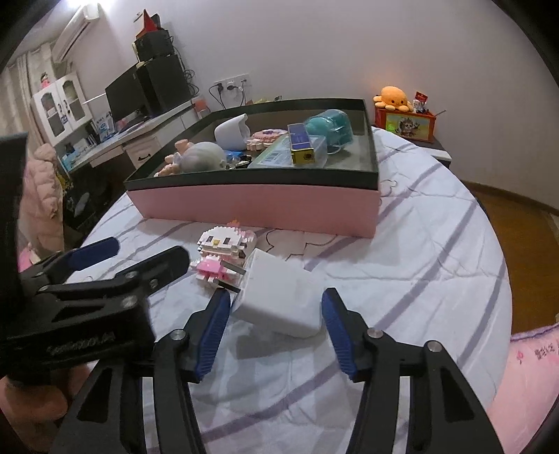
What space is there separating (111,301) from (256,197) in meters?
0.13

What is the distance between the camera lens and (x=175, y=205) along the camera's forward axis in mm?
206

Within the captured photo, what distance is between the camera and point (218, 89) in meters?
1.11

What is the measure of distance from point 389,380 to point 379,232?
0.13 m

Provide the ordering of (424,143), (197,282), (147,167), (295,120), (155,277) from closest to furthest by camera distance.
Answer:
(155,277) → (197,282) → (147,167) → (295,120) → (424,143)

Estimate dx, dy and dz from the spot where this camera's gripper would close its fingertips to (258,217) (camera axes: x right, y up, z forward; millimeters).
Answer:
(-16, 55, 52)

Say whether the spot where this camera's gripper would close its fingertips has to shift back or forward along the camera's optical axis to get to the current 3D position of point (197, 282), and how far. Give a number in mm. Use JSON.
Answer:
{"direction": "forward", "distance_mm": 33}

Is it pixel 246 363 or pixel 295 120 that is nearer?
pixel 246 363

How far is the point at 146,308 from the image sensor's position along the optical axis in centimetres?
6.8

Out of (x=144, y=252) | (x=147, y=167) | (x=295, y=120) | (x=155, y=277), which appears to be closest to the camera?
(x=155, y=277)

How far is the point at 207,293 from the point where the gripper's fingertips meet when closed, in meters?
0.06

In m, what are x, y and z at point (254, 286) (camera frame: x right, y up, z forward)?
(-0.010, -0.023, 0.105)

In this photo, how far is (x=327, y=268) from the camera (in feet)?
0.49

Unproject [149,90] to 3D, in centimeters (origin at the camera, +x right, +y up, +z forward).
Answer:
(-72.4, 85.7, 85.6)

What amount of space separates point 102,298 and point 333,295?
11.1 centimetres

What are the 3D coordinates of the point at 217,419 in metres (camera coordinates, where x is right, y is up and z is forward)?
(-0.033, -0.104, 0.089)

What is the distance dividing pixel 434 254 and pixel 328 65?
123.1 cm

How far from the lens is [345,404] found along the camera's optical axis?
0.09 meters

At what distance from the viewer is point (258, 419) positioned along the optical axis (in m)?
0.09

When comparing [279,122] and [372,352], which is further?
[279,122]

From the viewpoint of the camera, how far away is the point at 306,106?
0.963 ft

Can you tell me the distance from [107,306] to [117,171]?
8.567 ft

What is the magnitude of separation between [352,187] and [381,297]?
0.07 metres

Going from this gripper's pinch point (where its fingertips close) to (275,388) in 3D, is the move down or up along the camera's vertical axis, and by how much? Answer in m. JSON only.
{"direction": "down", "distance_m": 0.047}

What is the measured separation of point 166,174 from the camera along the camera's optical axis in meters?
0.20

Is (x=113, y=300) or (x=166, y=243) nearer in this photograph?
(x=113, y=300)

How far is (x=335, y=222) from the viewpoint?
15.9 centimetres
